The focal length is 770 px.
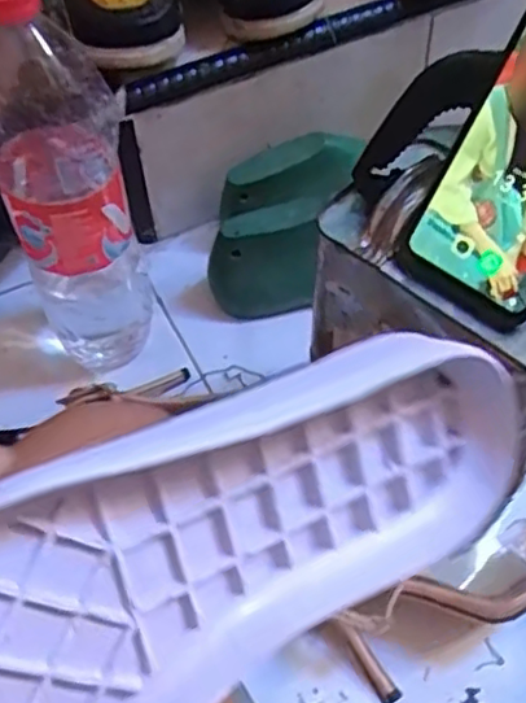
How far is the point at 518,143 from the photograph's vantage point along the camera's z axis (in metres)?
0.38

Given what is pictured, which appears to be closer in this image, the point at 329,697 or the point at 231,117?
the point at 329,697

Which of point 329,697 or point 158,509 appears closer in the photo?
point 158,509

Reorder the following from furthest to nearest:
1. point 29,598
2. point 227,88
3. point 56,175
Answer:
point 227,88 > point 56,175 > point 29,598

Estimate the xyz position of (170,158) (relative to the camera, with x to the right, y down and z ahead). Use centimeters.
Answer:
(-8.2, -17.1, 68.4)

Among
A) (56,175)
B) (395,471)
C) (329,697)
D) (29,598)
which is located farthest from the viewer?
(56,175)

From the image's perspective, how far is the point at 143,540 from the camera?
21.3 centimetres

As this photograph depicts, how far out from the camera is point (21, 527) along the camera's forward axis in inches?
7.63

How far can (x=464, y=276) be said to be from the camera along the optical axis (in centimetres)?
39.9

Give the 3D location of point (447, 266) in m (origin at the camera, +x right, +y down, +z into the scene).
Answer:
(0.097, -0.045, 0.402)

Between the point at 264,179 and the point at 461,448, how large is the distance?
44.4 centimetres

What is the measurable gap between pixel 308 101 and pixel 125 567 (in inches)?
22.65

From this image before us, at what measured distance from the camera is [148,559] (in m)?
0.22

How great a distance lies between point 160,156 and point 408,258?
33.3cm

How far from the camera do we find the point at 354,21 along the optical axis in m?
0.67

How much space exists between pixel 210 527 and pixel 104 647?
4.3cm

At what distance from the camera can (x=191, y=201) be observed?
2.398 feet

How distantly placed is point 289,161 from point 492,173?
310 mm

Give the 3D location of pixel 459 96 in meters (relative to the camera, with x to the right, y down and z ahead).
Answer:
(0.103, -0.134, 0.403)

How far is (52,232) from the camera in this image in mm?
519

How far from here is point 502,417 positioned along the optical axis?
27.2 centimetres

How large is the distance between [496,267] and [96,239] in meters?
0.28
